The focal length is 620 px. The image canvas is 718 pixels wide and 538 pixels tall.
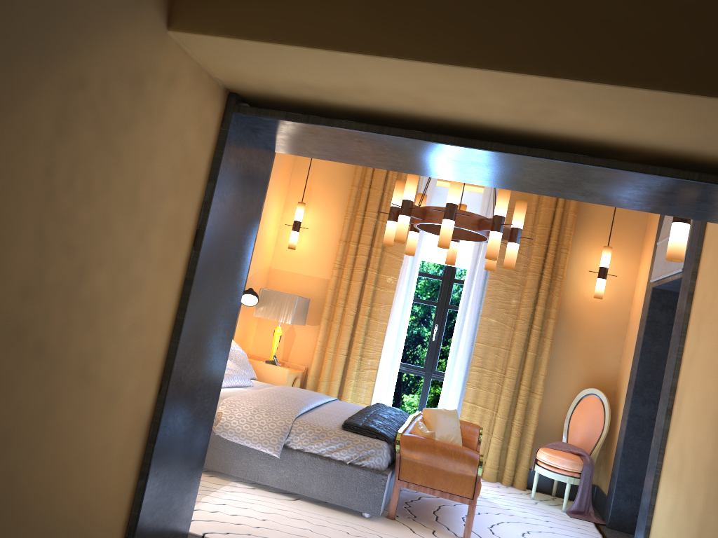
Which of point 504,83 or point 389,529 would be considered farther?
point 389,529

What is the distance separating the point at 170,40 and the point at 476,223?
2.85m

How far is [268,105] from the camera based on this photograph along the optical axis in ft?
9.31

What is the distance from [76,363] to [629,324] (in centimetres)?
563

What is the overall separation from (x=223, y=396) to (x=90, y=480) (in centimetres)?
248

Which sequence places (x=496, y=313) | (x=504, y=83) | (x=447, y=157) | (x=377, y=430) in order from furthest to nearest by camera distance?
(x=496, y=313), (x=377, y=430), (x=447, y=157), (x=504, y=83)

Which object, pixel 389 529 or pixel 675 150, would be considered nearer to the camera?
pixel 675 150

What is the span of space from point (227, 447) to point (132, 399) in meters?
2.09

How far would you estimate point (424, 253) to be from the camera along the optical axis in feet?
23.1

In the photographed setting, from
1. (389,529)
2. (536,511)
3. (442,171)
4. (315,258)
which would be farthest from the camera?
(315,258)

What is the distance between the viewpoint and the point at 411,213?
4608 mm

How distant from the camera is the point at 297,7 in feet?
7.01

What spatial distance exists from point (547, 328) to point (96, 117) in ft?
17.2

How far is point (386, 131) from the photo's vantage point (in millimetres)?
2604

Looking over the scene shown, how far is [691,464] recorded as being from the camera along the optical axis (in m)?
3.89

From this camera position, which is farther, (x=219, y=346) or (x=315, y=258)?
(x=315, y=258)

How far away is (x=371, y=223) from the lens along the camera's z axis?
6.73 m

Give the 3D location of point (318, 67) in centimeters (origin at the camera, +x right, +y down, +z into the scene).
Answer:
(-15, -78, 227)

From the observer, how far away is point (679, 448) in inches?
164

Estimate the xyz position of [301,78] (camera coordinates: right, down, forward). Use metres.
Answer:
(-0.22, -0.79, 2.41)

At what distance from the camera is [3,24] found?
155cm

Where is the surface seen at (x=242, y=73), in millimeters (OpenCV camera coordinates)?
(-465, -838, 2492)

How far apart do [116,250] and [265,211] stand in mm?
4544
